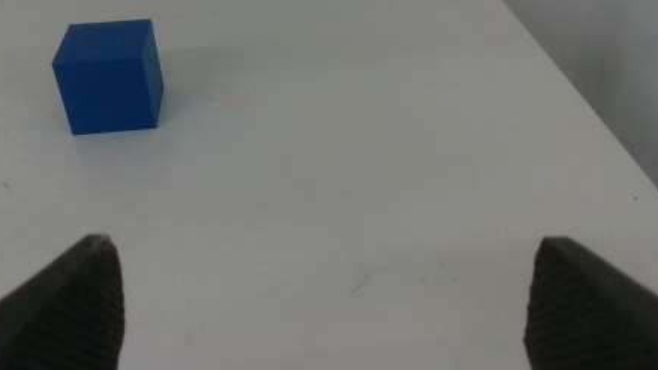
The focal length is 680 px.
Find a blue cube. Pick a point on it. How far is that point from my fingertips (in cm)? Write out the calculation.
Where the fingertips would meet: pixel (324, 286), depth ≈ 11.9 cm
Blue cube: pixel (108, 74), depth ≈ 39.0 cm
Forward = object depth - fingertip depth = 39.0 - 11.9 = 27.1 cm
Right of the fingertips ≈ -10.7 cm
Down from the fingertips ≈ -4.9 cm
Distance = √(forward² + right² + down²) = √(27.1² + (-10.7)² + (-4.9)²) = 29.5 cm
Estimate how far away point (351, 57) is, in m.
0.478
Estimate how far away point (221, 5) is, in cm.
56.5
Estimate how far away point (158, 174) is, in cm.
37.7
